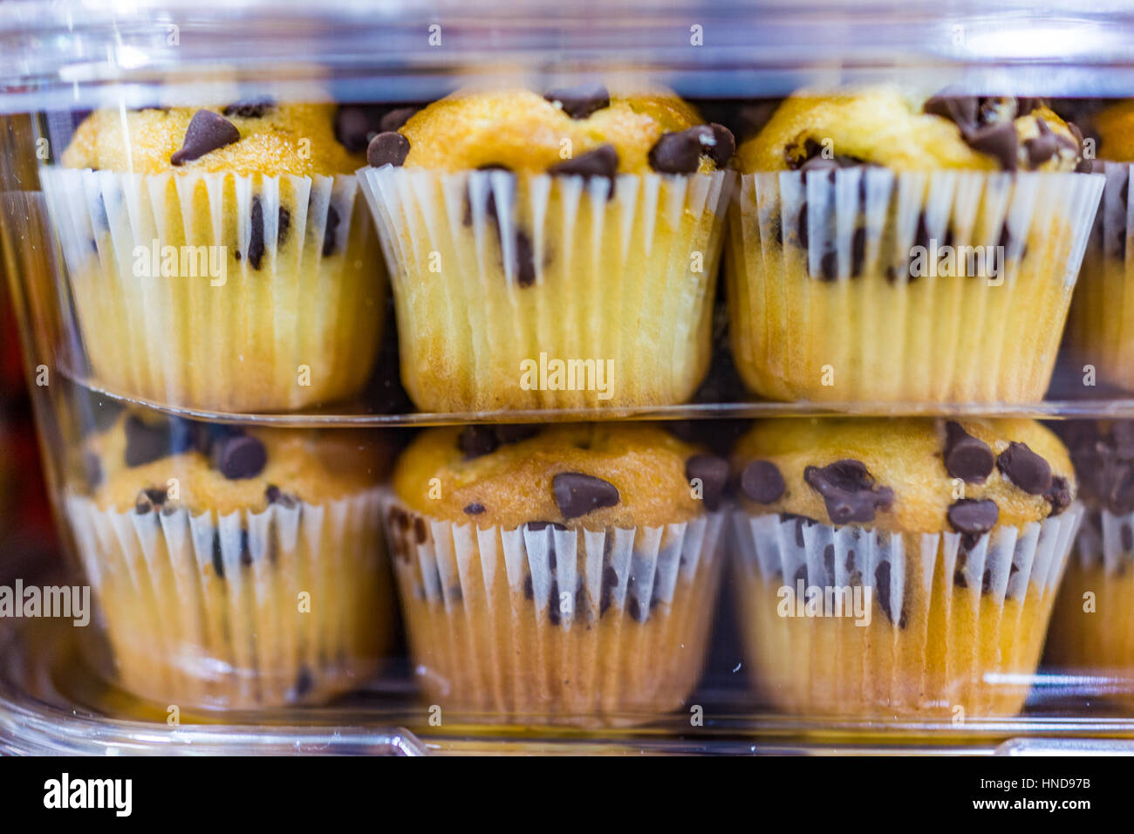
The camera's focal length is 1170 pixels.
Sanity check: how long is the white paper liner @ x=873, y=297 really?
6.3 centimetres.

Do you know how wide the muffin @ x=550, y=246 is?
6.1 centimetres.

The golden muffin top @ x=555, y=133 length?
6.3 centimetres.

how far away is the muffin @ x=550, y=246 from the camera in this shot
21.1 centimetres.

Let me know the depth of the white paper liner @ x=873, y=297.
21.3 centimetres.

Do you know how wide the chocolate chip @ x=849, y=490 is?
1.7 centimetres.

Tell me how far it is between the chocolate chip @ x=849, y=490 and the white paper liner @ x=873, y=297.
3.6 centimetres.

